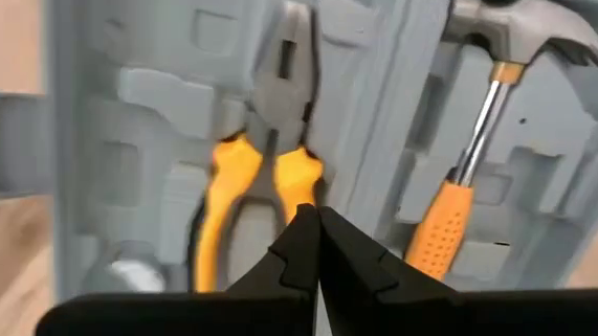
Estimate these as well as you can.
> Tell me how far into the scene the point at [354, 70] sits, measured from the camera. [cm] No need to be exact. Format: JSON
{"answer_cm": 14}
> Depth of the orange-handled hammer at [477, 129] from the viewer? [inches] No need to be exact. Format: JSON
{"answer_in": 6}
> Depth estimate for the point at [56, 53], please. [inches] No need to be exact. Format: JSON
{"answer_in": 5}
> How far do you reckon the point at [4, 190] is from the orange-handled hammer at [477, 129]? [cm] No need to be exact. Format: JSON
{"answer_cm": 22}
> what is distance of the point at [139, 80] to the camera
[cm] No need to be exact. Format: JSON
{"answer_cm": 13}
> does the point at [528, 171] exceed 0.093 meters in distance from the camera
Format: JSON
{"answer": true}
